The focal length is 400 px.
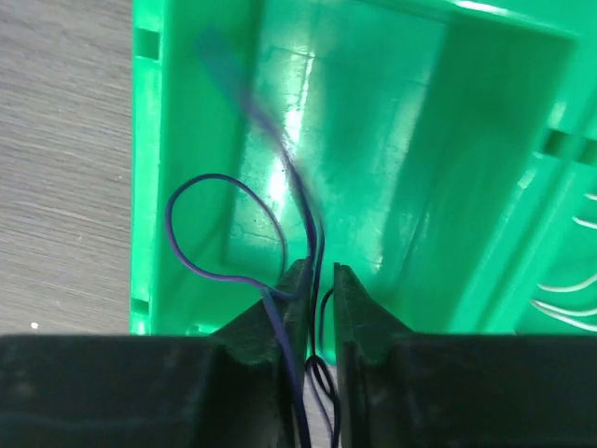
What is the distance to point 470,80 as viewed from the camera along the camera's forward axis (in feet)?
0.55

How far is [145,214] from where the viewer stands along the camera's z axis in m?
0.13

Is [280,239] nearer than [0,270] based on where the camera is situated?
Yes

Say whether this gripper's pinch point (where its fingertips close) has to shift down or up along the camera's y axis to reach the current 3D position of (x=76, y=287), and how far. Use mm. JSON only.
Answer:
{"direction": "down", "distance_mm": 21}

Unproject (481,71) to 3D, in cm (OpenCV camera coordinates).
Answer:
(7.4, -6.1, 15.7)

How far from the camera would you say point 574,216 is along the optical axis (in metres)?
0.11

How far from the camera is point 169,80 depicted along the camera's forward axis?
113mm

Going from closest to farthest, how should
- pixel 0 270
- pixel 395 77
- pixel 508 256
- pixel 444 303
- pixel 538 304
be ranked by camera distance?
pixel 508 256, pixel 444 303, pixel 395 77, pixel 538 304, pixel 0 270

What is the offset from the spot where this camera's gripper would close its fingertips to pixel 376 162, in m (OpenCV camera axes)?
(0.029, -0.047, 0.044)

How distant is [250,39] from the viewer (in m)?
0.17

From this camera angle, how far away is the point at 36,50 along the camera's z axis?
0.19m

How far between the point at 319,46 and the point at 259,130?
0.154 feet

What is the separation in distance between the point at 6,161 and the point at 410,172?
0.691 feet

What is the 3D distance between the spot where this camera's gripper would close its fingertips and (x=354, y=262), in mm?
73

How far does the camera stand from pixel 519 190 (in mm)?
110

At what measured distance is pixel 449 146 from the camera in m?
0.18

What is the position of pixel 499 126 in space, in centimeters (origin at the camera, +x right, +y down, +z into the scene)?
(6.6, -3.2, 12.7)

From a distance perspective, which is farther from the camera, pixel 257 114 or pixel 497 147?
pixel 257 114

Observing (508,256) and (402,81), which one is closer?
(508,256)

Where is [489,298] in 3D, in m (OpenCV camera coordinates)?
(0.063, 0.024, 0.127)

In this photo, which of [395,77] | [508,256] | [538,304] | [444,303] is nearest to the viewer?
[508,256]

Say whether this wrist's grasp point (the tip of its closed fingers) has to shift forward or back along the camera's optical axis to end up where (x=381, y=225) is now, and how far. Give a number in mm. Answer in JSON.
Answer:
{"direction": "forward", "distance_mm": 57}

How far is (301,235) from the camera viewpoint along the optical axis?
0.22m

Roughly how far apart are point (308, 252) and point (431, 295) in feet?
0.26

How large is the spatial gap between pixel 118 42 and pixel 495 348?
20.5 centimetres

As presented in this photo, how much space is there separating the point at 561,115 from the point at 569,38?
0.02m

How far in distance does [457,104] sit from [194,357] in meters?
0.17
